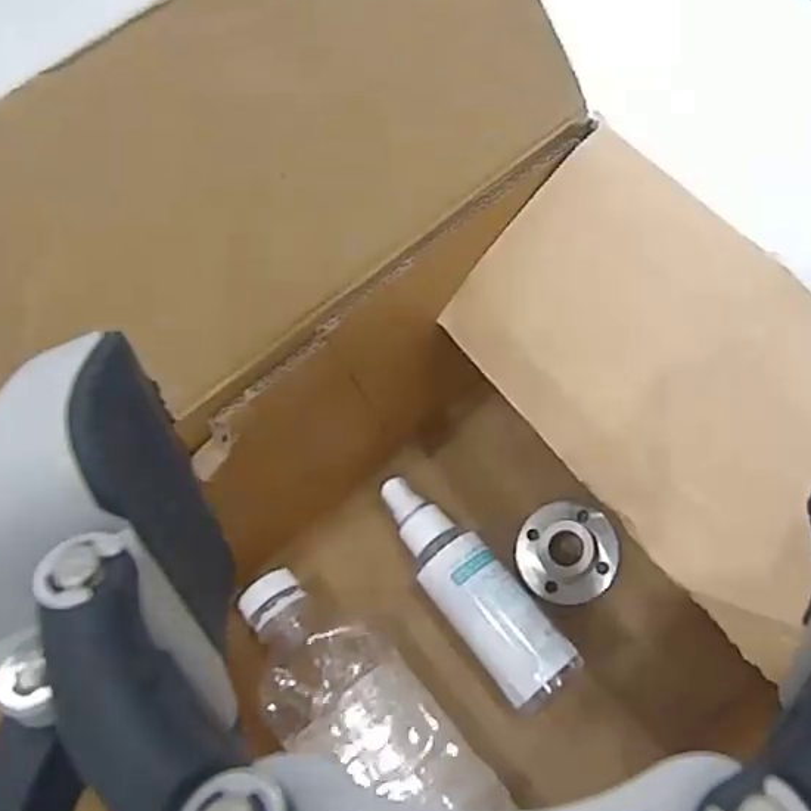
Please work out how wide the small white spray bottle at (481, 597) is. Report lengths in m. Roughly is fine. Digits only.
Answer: 0.04
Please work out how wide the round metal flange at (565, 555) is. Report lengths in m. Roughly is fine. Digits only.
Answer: 0.06
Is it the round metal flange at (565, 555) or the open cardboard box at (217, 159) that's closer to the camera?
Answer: open cardboard box
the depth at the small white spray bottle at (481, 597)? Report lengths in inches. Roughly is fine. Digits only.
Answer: 14
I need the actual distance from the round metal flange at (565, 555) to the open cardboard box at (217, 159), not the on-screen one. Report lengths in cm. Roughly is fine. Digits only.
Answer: 26
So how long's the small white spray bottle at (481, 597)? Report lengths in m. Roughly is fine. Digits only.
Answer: 0.14
